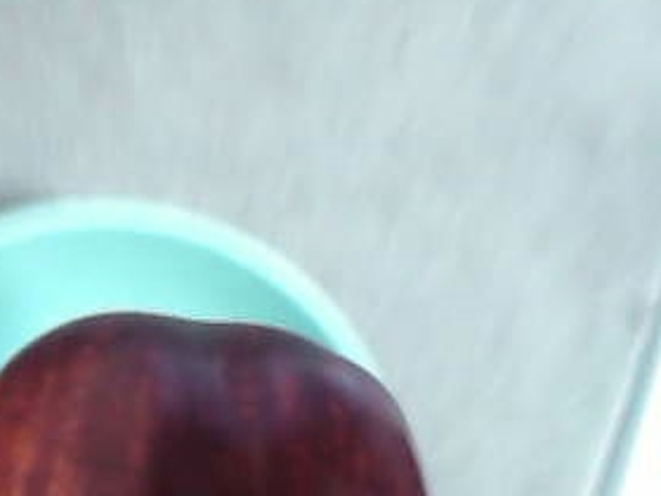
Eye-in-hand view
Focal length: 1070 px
If I drew a straight line from point <442, 449> to point <588, 405>, how long would it be? Measure in centimeters. Reply in plain English. The distance from point <442, 449> to point <588, 405> is 5.1 centimetres.
How much distance separates the camera from point <428, 232>? Measure in centimeters. Reply in plain English. The depth at point <428, 232> is 31.5 centimetres.
Please report the distance between the lens and the plum at <173, 490>. Measure in centimeters. Reply in plain English. The distance from the camera to the plum at <173, 490> is 10.2 centimetres.
What is the depth value of point <442, 449>? Measure in centimeters. Reply in plain English. Point <442, 449> lies at roughly 29.4 centimetres from the camera.
Calculate the distance from the plum at <173, 490> to point <72, 8>. Measure in centimeters. Reply in plain English. The vector from the plum at <173, 490> to point <72, 8> has a length of 21.4 centimetres.
What's the camera depth reading for point <409, 279>? Measure in centimeters. Reply in plain English. Along the camera's viewing axis, point <409, 279> is 30.7 centimetres out.
